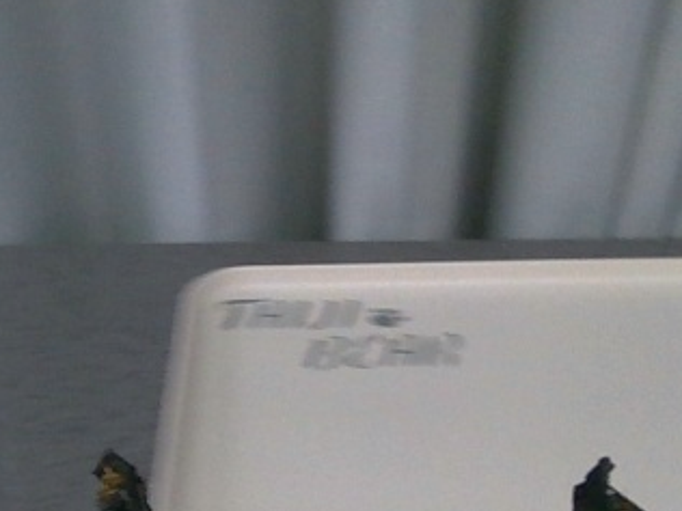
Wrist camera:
**For this image, determine the depth of pixel x=665, y=18.
a. 319 mm
b. 492 mm
c. 758 mm**
b.

**what is distance of pixel x=285, y=296 to the camera
a. 343 mm
b. 144 mm
c. 222 mm
d. 528 mm**
d.

**Estimate depth: pixel x=566, y=162.
a. 547 mm
b. 309 mm**
a.

**Estimate how far from the lens pixel x=108, y=188 is.
a. 566 mm
b. 943 mm
c. 340 mm
d. 1572 mm**
a.

**How far off is pixel x=124, y=44 from whoever took this picture?
a. 3351 mm
b. 950 mm
c. 1784 mm
d. 506 mm**
d.

